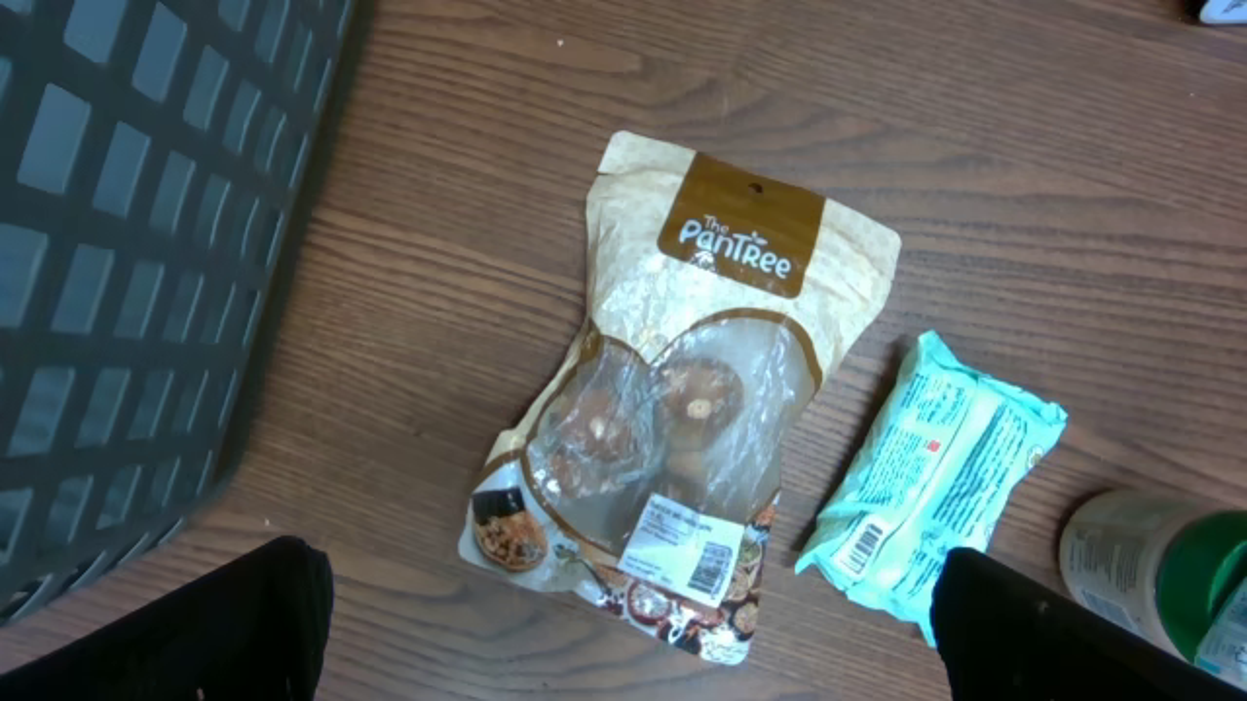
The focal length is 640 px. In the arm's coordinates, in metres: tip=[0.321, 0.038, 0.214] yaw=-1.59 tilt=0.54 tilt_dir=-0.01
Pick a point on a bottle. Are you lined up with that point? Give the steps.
Bottle: at (1154, 548)
Going straight down, the gripper lands at: (623, 462)
Error right in the image ≈ 0.218 m
Error up in the image ≈ -0.030 m
Image right, in the arm's axes = (cos(yaw), sin(yaw)) = (cos(-1.59), sin(-1.59)) = (-0.019, -1.000)
Image up, in the arm's axes = (-sin(yaw), cos(yaw)) = (1.000, -0.019)
Move = error right × image right + error up × image up = 0.218 × (-0.019, -1.000) + (-0.030) × (1.000, -0.019) = (-0.034, -0.217) m
Goal = tip + move = (0.321, 0.038) + (-0.034, -0.217) = (0.287, -0.179) m
Distance to move = √((-0.034)² + (-0.217)²) = 0.220 m
Lined up (within 0.02 m)? 0.220 ≥ 0.02, so no
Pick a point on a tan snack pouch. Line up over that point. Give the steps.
Tan snack pouch: at (626, 495)
Going straight down, the gripper lands at: (623, 462)
Error right in the image ≈ 0.002 m
Error up in the image ≈ -0.015 m
Image right, in the arm's axes = (cos(yaw), sin(yaw)) = (cos(-1.59), sin(-1.59)) = (-0.019, -1.000)
Image up, in the arm's axes = (-sin(yaw), cos(yaw)) = (1.000, -0.019)
Move = error right × image right + error up × image up = 0.002 × (-0.019, -1.000) + (-0.015) × (1.000, -0.019) = (-0.015, -0.002) m
Goal = tip + move = (0.321, 0.038) + (-0.015, -0.002) = (0.306, 0.036) m
Distance to move = √((-0.015)² + (-0.002)²) = 0.015 m
Lined up already (within 0.02 m)? 0.015 < 0.02, so yes
